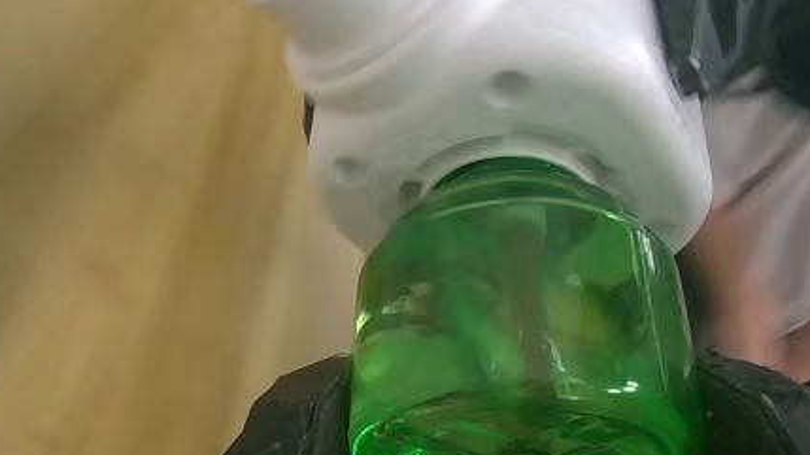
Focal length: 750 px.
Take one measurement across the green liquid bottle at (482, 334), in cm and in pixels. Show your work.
Real span ≈ 3.9 cm
Edge pixels: (355, 334), (690, 334)
Apparent span = 690 − 355 = 335 px
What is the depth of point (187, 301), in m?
0.344
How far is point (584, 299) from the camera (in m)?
0.079
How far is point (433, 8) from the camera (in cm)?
8.0
